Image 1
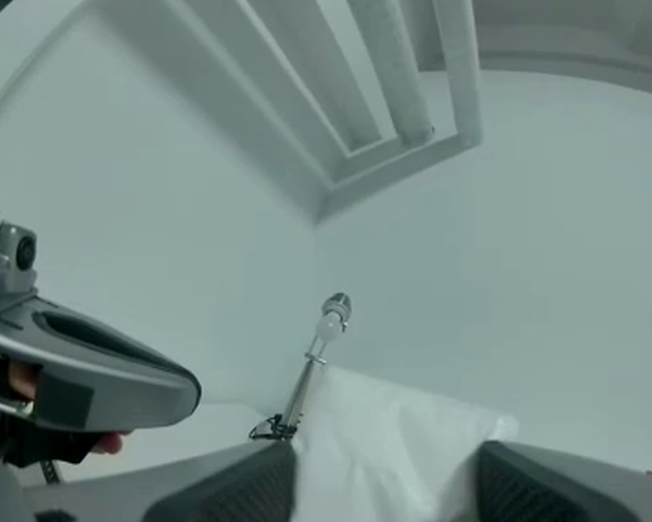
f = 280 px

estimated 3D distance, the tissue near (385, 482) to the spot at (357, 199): 103.5 centimetres
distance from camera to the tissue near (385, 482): 7.4 centimetres
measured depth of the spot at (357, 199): 105.5 centimetres
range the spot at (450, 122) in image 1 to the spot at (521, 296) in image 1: 77.2 centimetres
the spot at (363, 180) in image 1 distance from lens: 108.7 centimetres
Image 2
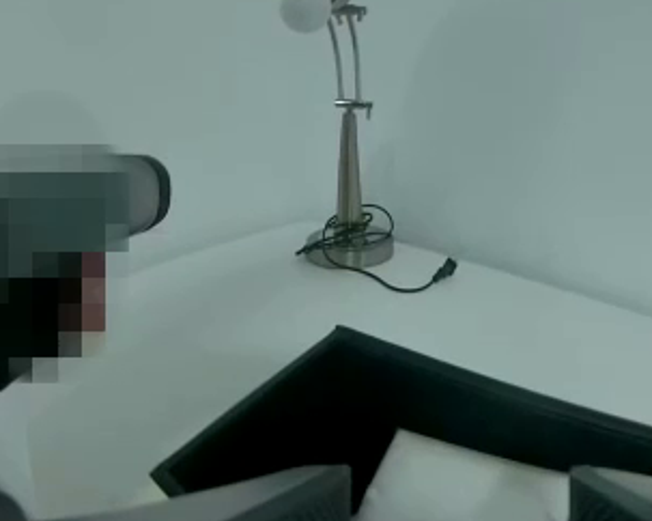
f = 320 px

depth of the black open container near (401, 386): 17.0 centimetres
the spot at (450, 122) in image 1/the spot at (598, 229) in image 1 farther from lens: the spot at (450, 122) in image 1
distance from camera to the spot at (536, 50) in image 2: 36.7 centimetres
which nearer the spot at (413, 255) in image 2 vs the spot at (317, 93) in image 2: the spot at (413, 255) in image 2
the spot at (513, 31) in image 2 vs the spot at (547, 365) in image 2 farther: the spot at (513, 31) in image 2
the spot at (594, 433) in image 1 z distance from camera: 37.3 centimetres
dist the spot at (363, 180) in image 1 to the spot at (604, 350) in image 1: 98.4 centimetres
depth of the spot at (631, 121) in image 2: 28.4 centimetres
